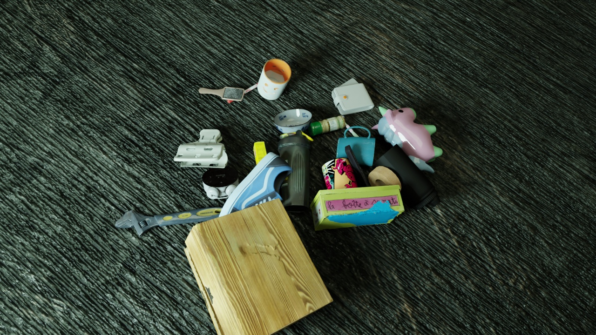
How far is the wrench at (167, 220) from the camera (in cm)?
108.5
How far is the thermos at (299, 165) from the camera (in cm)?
116.3
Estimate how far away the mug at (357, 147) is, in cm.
121.8
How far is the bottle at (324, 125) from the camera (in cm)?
127.1
